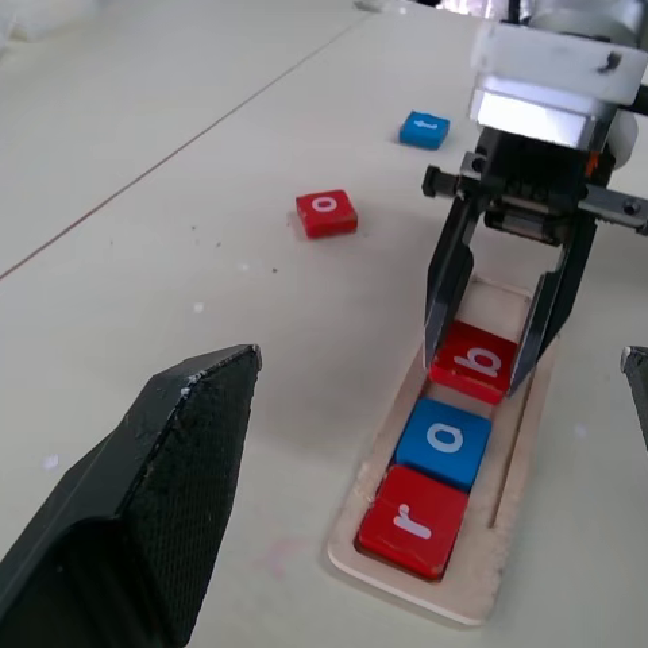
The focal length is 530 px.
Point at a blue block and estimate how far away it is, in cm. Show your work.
Location: (443, 439)
Opposite edges: (406, 427), (480, 457)
Size in pixels = sqrt((480 - 406)^2 + (457 - 427)^2) = 80 px
Actual size ≈ 3.0 cm
Depth = focal length * actual size / size in pixels = 530 * 3.0 / 80 = 19.9 cm
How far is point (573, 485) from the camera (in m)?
0.204
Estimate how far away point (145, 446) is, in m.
0.064
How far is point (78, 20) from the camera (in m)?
0.465
